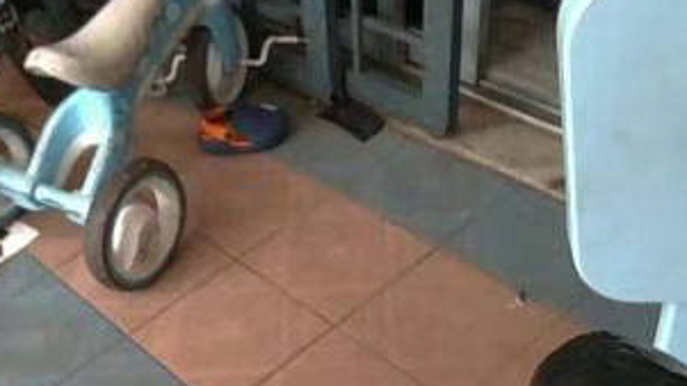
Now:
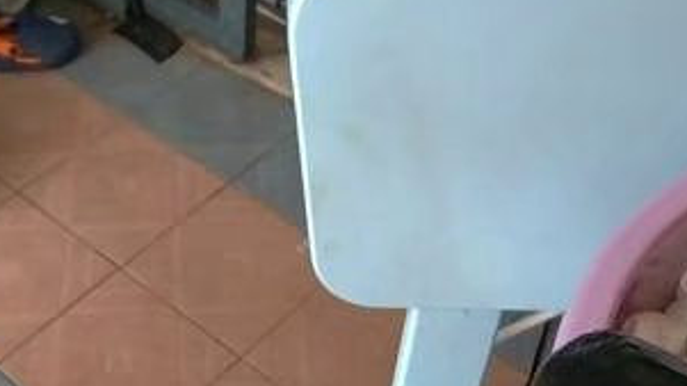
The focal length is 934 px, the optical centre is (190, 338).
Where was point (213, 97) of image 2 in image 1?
[416, 169]
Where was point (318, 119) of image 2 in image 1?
[589, 121]
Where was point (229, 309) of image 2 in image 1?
[442, 362]
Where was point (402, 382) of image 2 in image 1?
hidden
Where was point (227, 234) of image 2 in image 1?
[437, 293]
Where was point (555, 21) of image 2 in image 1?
out of view
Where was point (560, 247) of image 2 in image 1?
out of view
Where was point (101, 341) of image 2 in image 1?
out of view
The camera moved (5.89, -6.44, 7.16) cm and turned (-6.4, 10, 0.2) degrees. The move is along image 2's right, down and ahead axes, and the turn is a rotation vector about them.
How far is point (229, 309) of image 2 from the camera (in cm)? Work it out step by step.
Match in image 1: (442, 362)
Lens distortion: small
Corrected for the turn = (442, 362) rotated by (6.4, -10, -0.2) degrees = (274, 257)
Disparity in y = 257 - 309 = -52 px
Pixels from centre = 257 - 338 = -81 px
Depth = (focal length × move down - pixels from centre × move ahead) / disparity = (934 × (-6.44) - (-81) × 7.16) / (-52) = (-6014.96 - (-579.96)) / (-52) = -5435 / (-52) = 104.5 cm
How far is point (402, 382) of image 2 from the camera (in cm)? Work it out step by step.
Match in image 1: hidden, so can't triangulate
Estimated depth ≈ 51.0 cm
